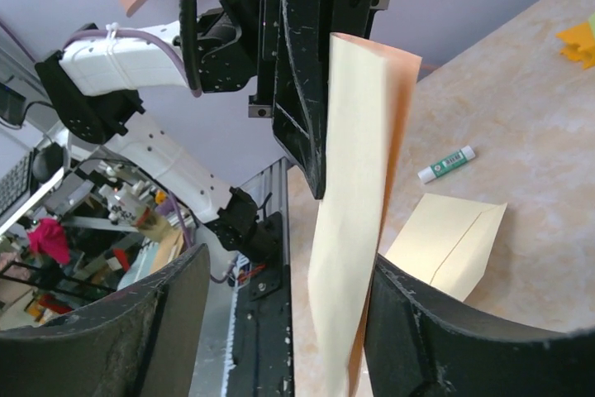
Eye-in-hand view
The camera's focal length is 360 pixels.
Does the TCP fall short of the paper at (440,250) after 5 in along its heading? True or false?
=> true
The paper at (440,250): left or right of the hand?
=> right
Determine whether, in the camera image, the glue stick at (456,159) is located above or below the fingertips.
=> above
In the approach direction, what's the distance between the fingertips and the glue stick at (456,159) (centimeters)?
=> 30
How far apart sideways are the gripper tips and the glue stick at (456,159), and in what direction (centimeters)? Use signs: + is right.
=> 24
